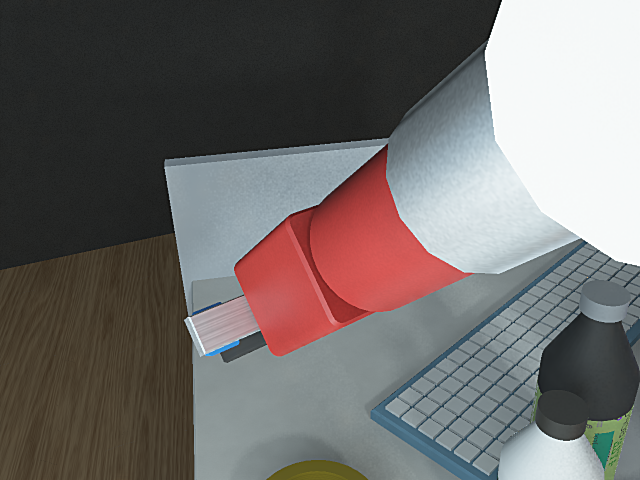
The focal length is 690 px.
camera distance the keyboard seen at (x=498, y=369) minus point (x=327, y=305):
0.46 meters.
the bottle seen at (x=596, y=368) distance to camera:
0.45 meters.
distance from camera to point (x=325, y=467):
0.53 meters.
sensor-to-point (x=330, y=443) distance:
0.62 meters.
